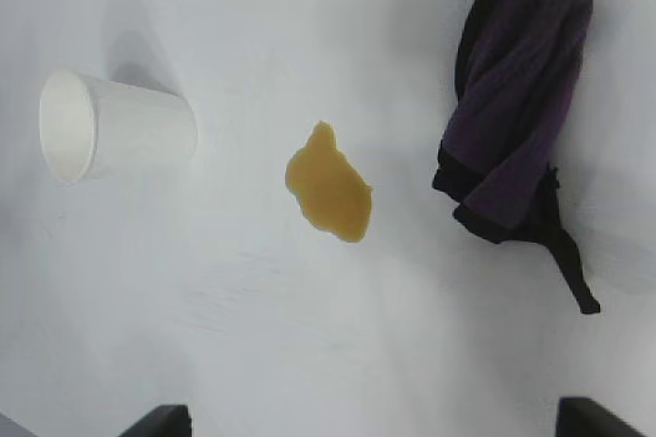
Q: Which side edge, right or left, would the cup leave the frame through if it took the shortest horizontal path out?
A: Left.
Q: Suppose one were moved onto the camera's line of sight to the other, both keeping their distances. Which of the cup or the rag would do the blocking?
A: The rag.
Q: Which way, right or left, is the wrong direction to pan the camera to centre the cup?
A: Right.
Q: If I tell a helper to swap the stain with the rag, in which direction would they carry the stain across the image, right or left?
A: Right.
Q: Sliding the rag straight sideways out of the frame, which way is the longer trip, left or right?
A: Left.
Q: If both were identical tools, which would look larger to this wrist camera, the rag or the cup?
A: The rag.
